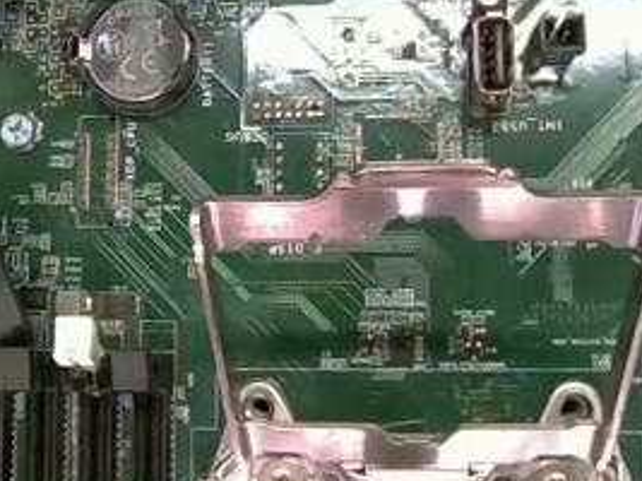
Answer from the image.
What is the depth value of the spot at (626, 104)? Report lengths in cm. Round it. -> 17 centimetres
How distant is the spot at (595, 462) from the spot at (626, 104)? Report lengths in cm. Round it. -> 6 centimetres
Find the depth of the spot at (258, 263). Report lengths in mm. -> 175 millimetres
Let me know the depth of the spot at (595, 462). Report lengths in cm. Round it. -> 17 centimetres
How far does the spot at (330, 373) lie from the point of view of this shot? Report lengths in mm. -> 173 millimetres
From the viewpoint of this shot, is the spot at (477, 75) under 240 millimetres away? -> Yes
